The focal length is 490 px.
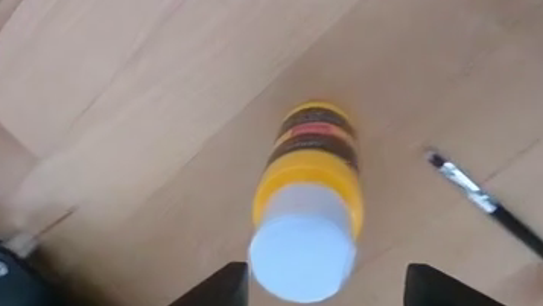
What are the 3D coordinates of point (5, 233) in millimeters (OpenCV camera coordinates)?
(-137, 42, 252)

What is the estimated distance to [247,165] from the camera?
0.223m

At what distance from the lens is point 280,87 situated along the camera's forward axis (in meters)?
0.210

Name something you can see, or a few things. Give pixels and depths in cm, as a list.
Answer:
- upright yellow bottle [308,186]: 13.5 cm

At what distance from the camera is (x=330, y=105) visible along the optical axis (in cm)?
20.9

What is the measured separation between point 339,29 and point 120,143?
10.9 centimetres

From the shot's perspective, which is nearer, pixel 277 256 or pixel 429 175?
pixel 277 256

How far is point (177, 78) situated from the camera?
0.214m

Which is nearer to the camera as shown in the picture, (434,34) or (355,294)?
(434,34)

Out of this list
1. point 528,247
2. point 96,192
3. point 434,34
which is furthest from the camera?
point 96,192

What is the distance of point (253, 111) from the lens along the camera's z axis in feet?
0.705

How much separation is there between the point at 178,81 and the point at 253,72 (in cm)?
3.2

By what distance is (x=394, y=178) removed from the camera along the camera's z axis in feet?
0.713

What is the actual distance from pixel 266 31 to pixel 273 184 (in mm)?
83

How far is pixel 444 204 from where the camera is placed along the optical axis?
0.218 metres

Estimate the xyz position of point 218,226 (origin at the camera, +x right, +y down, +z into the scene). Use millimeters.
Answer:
(-25, 35, 236)

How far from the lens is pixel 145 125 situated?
0.731 ft

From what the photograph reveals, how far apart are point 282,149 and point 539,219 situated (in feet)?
0.430
